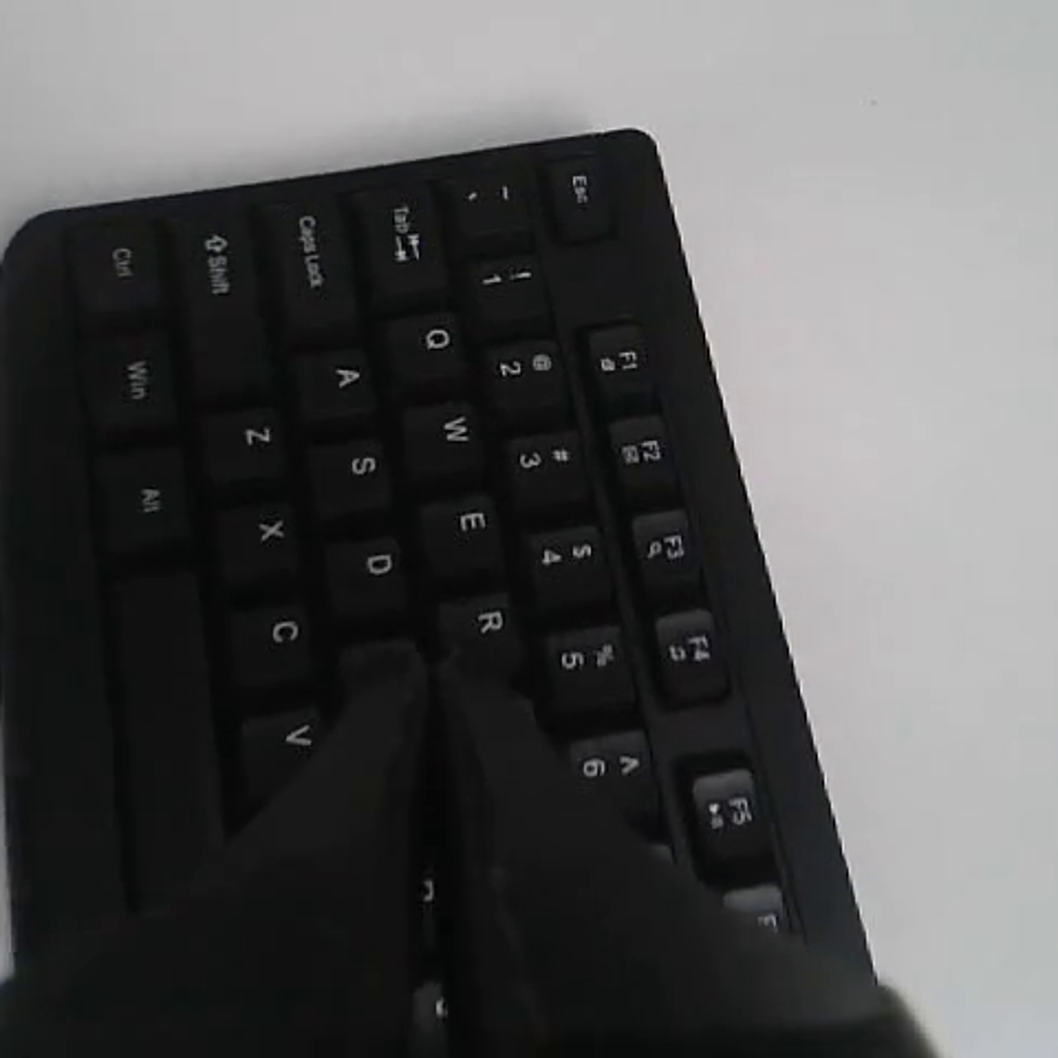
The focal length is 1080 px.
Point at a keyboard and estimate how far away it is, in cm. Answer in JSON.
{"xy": [318, 417], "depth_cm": 20.8}
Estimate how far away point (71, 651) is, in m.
0.199
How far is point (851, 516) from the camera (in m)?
0.231
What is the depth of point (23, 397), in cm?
21.3
